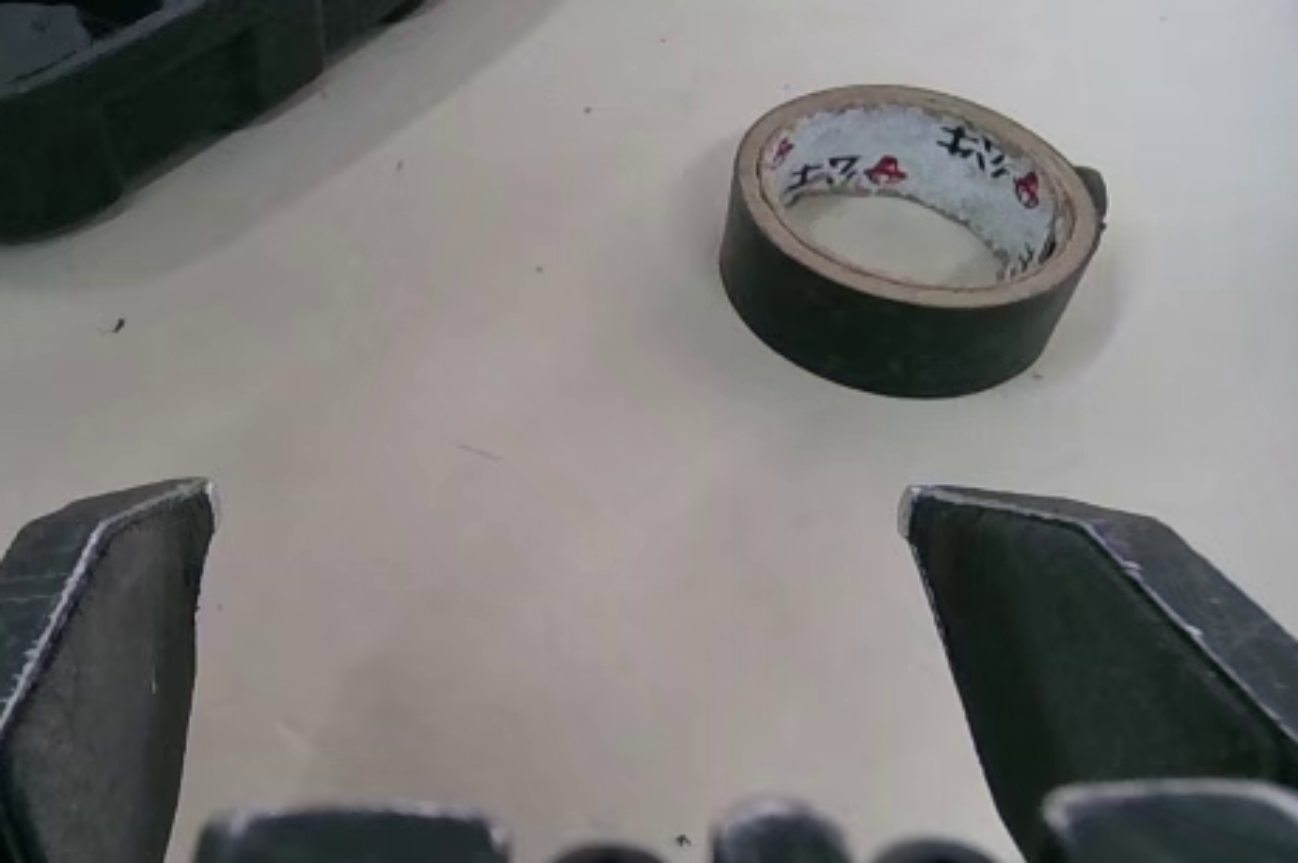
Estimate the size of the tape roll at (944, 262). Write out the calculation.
True span ≈ 5.1 cm
Opposite edges: (738, 159), (1058, 319)
Apparent span = √((1058 - 738)² + (319 - 159)²) = 358 px
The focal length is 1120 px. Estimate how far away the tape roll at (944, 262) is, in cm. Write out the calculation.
Depth = focal length · true span / apparent span = 1120 · 5.1 / 358 = 16.0 cm
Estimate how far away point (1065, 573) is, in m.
0.078
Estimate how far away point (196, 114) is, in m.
0.184
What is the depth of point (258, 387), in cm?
16.0
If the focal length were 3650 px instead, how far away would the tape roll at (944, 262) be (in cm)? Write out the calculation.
Depth = focal length · true span / apparent span = 3650 · 5.1 / 358 = 52.0 cm
